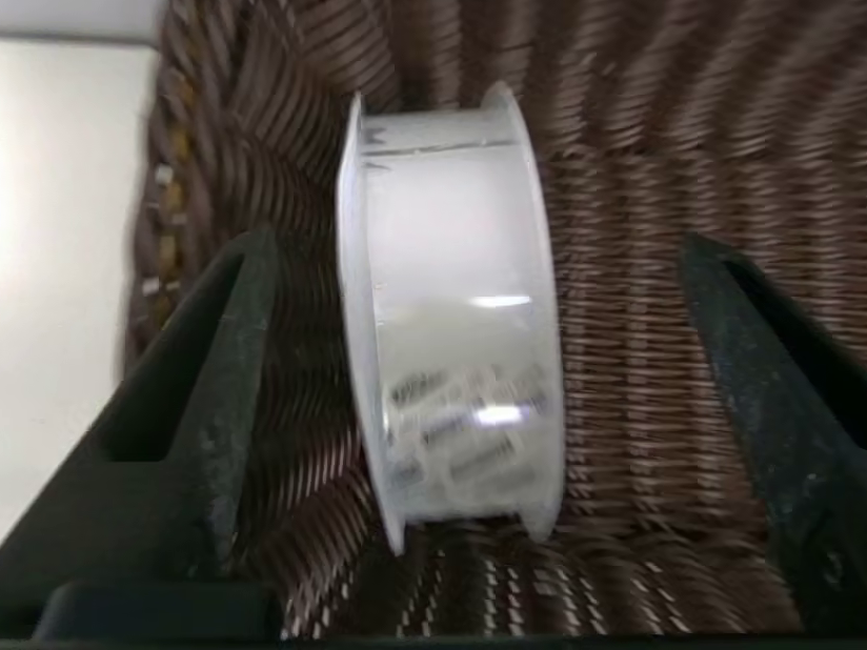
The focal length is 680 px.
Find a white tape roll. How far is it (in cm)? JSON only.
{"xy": [443, 313], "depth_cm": 12.6}
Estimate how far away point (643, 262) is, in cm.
23.2
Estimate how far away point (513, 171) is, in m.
0.130
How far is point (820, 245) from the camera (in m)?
0.232
